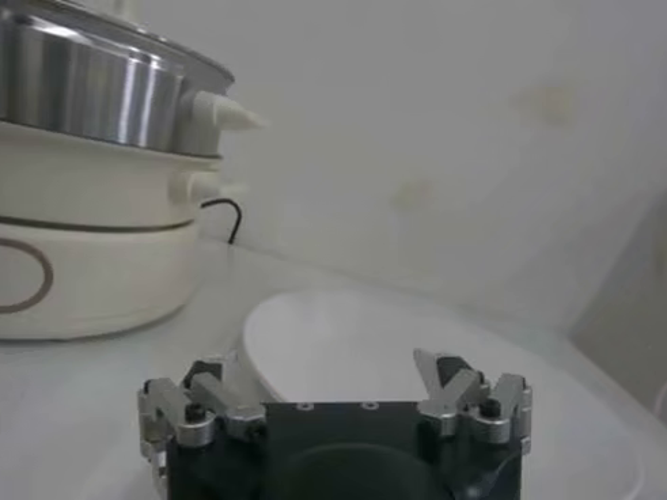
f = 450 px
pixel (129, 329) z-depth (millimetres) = 353
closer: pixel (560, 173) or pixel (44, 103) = pixel (44, 103)
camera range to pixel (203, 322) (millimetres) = 404
